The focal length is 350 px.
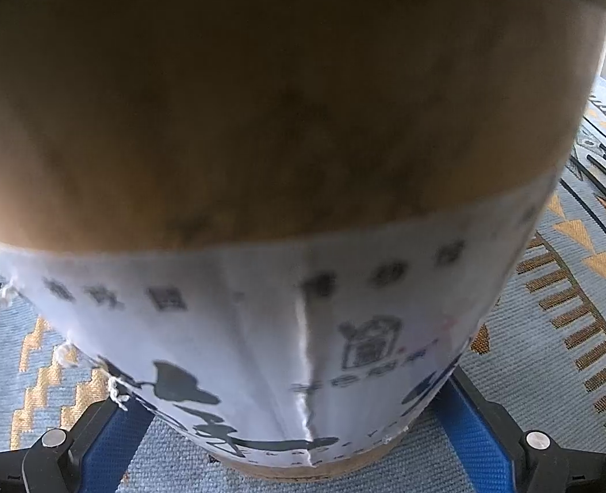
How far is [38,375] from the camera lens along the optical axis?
286 millimetres

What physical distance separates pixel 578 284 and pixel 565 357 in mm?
107

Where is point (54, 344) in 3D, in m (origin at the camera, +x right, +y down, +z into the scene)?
(-0.275, 0.105, 0.313)

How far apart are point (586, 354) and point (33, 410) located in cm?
58.1

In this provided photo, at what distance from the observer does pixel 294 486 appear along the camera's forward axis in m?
0.232

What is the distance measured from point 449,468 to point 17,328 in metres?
0.491

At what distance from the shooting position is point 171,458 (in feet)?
0.811

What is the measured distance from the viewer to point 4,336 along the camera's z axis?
31.9 cm

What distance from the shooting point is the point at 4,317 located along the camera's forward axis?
0.338 meters

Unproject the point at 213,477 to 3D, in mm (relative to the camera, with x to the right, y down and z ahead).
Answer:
(-72, 186, 237)

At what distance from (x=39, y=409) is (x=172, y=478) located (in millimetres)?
165

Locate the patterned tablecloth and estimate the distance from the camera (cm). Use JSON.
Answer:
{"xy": [583, 343], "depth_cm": 28.1}

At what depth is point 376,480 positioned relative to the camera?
0.230 meters

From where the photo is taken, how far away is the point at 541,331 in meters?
0.295

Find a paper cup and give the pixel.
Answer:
(249, 159)

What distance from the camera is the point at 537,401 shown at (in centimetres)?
24.9
